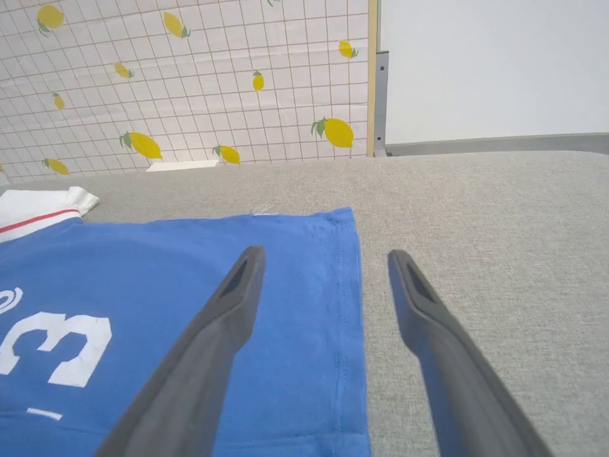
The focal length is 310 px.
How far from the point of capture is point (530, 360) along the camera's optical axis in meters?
0.186

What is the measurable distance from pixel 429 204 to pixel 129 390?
0.945 feet

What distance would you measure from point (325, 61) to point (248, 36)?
0.589ft

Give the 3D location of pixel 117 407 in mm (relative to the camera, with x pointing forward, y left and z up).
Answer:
(183, 111, -106)

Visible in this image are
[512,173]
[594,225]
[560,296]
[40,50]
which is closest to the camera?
[560,296]

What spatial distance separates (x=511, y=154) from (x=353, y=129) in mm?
465

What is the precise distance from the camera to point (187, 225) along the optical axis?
302 mm

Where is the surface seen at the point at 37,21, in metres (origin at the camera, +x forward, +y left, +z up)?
(0.698, 0.618, 0.479)

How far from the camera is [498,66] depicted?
820mm

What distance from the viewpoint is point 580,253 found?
0.241 meters

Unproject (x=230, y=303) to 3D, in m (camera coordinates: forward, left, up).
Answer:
(0.084, 0.020, -0.020)

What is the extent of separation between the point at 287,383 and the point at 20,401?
166 millimetres

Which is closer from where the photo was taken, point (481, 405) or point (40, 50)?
point (481, 405)

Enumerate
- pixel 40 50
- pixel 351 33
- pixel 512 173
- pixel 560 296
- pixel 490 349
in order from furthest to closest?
1. pixel 40 50
2. pixel 351 33
3. pixel 512 173
4. pixel 560 296
5. pixel 490 349

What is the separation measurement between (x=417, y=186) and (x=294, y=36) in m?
0.531

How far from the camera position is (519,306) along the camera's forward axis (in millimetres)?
213

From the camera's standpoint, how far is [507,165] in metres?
0.351

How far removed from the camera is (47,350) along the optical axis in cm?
21.3

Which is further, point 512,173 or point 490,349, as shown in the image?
point 512,173

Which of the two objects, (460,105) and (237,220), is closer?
(237,220)

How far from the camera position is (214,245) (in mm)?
278

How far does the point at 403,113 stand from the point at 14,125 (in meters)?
1.127

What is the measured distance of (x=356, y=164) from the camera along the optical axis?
379 millimetres
